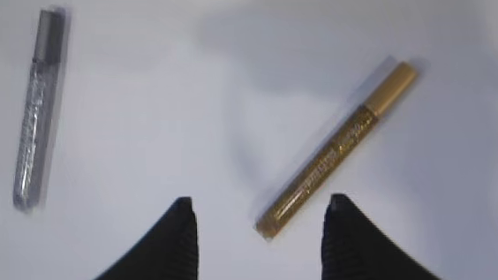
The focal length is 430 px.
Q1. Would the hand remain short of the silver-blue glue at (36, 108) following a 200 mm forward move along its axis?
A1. Nope

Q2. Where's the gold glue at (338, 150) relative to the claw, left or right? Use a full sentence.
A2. Relative to the gripper, the gold glue at (338, 150) is on the right.

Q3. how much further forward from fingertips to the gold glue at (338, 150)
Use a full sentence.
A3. The axial distance from the jaws to the gold glue at (338, 150) is 117 mm.

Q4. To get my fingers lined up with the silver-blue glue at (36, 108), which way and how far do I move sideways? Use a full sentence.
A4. Centering the tool tip on the silver-blue glue at (36, 108) calls for a sideways translation of 138 mm to the left.

